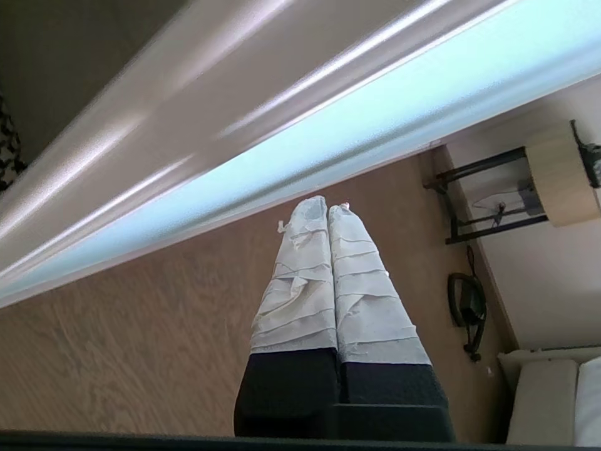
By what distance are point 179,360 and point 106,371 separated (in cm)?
13.6

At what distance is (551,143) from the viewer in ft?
5.07

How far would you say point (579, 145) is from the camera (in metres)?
1.61

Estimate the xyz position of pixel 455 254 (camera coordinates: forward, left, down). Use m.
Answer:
(1.992, -0.750, 0.141)

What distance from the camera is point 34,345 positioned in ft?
1.83

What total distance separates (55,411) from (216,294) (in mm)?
353

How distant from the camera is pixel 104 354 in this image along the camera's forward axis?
63.0 centimetres

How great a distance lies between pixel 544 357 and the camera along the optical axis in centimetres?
189.7

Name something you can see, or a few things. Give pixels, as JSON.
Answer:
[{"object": "sliding wardrobe door", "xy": [271, 169]}]

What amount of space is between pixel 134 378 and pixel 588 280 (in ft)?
6.60

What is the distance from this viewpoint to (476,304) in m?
1.87

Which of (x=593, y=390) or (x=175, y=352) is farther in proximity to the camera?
(x=593, y=390)

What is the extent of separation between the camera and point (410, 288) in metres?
1.53

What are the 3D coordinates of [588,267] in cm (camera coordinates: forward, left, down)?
(187.0, -130.7, 18.9)

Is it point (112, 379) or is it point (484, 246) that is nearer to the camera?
point (112, 379)

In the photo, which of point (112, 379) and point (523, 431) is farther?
point (523, 431)

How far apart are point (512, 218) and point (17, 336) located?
197.9 cm

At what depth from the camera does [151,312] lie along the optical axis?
71.3cm
